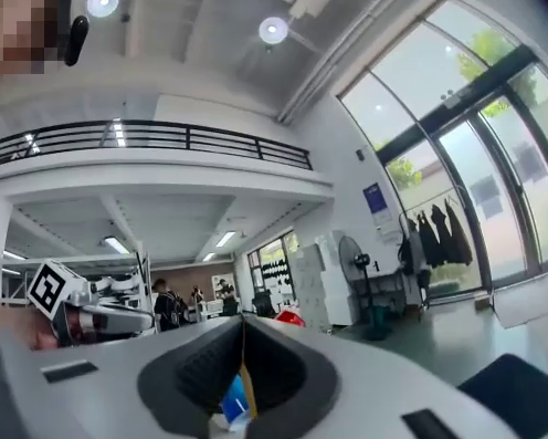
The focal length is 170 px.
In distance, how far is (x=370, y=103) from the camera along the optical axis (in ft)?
9.302

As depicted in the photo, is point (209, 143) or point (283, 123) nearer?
point (209, 143)

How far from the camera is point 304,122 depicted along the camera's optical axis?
13.003ft

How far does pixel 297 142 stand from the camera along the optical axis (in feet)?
13.428

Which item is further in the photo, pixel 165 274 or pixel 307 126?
pixel 165 274

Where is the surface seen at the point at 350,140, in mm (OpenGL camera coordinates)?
(1496, 1508, -3023)

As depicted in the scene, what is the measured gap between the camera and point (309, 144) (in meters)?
3.854

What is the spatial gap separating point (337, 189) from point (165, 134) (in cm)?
326.4

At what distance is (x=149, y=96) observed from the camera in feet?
8.279

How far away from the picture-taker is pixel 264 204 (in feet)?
11.581

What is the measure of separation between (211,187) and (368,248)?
2685 millimetres

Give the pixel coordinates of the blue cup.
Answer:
(238, 399)

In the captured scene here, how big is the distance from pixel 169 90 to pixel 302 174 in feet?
10.623

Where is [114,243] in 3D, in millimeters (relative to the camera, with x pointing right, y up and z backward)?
(-3091, -421, -2354)

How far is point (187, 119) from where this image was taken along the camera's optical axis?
8.709ft

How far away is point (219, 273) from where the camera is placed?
568.0cm

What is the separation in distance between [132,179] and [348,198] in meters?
3.405

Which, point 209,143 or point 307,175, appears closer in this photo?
point 209,143
